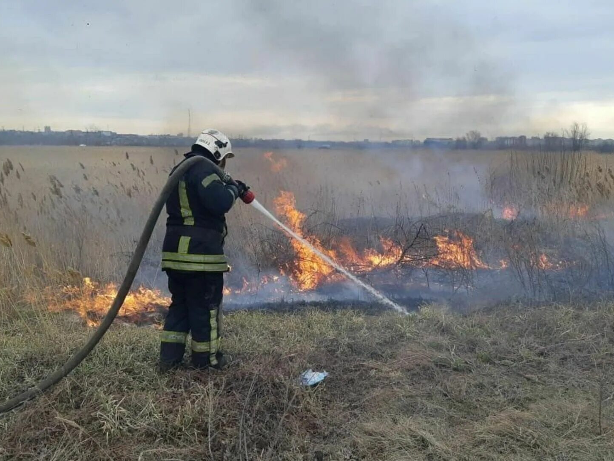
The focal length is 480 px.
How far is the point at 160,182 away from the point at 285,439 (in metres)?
8.24

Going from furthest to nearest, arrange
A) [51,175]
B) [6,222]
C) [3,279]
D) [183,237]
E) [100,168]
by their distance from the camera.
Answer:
1. [100,168]
2. [51,175]
3. [6,222]
4. [3,279]
5. [183,237]

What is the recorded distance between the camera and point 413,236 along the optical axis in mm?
8293

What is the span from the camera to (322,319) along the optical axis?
5564 mm

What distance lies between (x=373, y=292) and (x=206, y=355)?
3336mm

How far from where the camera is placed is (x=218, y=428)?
337cm

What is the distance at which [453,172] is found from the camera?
41.4ft

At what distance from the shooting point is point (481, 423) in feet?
11.1

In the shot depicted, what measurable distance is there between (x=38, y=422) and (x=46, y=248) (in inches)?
154

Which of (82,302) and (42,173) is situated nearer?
(82,302)

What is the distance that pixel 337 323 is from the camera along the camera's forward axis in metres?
5.49

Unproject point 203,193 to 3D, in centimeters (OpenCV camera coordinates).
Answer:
(-83, -30, 387)

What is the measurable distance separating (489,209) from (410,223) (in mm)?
1534

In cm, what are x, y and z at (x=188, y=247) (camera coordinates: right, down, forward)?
(-96, 14, 393)

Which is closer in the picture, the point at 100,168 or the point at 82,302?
the point at 82,302

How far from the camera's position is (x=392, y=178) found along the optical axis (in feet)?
42.2

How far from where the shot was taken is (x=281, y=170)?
1229cm

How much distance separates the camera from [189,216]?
13.1 ft

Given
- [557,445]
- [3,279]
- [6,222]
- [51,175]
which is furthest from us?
[51,175]

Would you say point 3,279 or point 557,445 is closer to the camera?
point 557,445

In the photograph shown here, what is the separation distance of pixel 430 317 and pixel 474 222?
3.74 metres

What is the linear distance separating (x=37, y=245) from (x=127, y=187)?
3.04 meters

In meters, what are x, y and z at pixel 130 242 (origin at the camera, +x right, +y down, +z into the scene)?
(-2.85, 0.19, 7.90)
